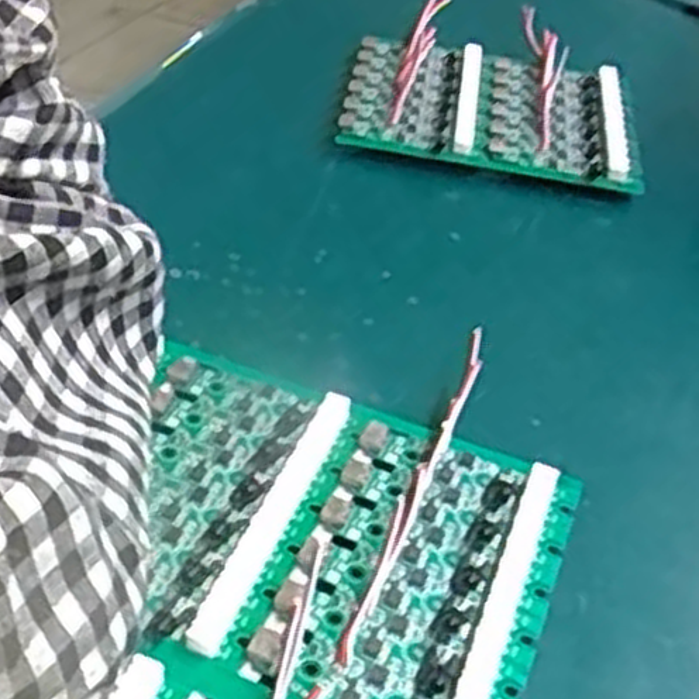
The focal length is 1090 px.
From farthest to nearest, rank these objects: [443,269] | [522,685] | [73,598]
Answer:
[443,269]
[522,685]
[73,598]

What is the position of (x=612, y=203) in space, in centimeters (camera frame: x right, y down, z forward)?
(10.6, -5.9, 45.2)

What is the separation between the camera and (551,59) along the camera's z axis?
51.0 cm

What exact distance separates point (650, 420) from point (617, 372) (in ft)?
0.076

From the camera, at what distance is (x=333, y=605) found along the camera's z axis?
277 mm

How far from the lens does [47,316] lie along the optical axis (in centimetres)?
26.9

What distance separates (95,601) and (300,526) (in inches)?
3.53

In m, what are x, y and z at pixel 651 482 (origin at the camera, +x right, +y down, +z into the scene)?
(0.088, 0.039, 0.331)

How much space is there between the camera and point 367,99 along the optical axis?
1.554 ft

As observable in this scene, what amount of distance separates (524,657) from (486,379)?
107 millimetres

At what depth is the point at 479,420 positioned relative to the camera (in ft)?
1.131

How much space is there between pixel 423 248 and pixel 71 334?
16.8 cm

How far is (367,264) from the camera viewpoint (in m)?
0.399

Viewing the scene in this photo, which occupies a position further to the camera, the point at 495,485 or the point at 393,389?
the point at 393,389

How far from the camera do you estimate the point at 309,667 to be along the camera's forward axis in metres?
0.264

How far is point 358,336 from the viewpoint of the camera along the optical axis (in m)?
0.369

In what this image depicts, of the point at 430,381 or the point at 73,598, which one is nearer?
the point at 73,598

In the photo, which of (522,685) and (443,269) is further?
(443,269)

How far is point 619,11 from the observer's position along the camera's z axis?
0.645 metres

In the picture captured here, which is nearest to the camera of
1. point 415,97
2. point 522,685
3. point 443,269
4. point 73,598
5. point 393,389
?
point 73,598

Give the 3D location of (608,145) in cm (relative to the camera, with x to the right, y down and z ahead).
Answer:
(10.6, -8.4, 46.0)

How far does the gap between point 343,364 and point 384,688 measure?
0.122 metres

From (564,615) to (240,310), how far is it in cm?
15.0
